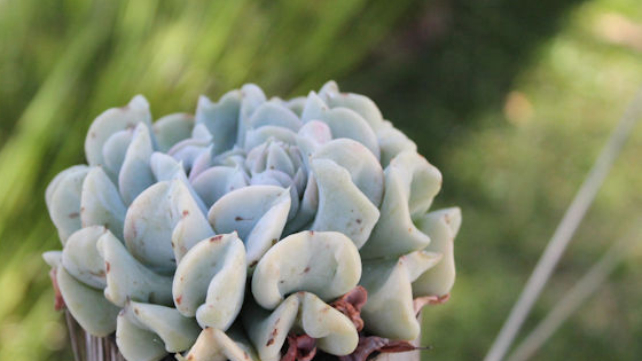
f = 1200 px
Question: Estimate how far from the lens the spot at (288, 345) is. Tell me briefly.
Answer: That's 35.4 cm.

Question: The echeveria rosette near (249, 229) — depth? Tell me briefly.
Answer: Roughly 36.1 cm.

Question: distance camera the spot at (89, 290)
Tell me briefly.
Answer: Its depth is about 37.7 cm.

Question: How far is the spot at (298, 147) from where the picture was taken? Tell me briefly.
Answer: 37.8 cm from the camera.

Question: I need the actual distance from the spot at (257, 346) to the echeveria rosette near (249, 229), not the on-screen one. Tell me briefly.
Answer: About 3.6 cm apart.

